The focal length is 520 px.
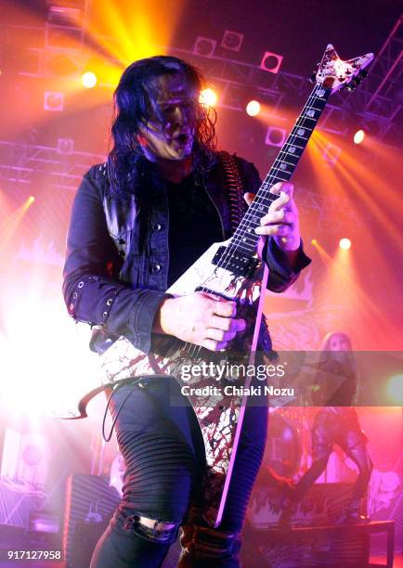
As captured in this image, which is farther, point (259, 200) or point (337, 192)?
point (337, 192)

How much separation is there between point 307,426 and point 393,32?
4.63 meters

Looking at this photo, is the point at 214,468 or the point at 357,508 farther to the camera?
the point at 357,508

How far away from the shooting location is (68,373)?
572 centimetres

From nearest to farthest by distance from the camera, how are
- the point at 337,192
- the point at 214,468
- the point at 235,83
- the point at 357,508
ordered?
the point at 214,468
the point at 357,508
the point at 235,83
the point at 337,192

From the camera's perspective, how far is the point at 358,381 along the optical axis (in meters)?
5.70

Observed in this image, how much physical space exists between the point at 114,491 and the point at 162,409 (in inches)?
120

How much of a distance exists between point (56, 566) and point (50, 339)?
364cm

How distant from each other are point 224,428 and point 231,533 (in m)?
0.36

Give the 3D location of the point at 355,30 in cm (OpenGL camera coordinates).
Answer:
(168, 277, -565)

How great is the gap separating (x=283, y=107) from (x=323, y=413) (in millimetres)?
3840

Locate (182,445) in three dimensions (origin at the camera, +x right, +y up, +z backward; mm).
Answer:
(-59, -496, -1595)

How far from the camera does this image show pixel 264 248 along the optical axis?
1746 millimetres

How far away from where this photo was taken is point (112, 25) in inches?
223

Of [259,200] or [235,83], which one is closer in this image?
[259,200]

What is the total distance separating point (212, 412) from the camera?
1602mm

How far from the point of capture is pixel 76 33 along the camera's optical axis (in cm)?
577

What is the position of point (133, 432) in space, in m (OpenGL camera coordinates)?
(-0.22, -0.47, -1.64)

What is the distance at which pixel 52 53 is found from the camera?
6.08m

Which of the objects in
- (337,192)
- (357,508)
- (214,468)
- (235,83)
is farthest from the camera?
(337,192)

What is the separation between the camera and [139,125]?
2.13 m

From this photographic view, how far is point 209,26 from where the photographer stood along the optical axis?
5.71m

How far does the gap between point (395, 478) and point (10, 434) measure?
4.54m
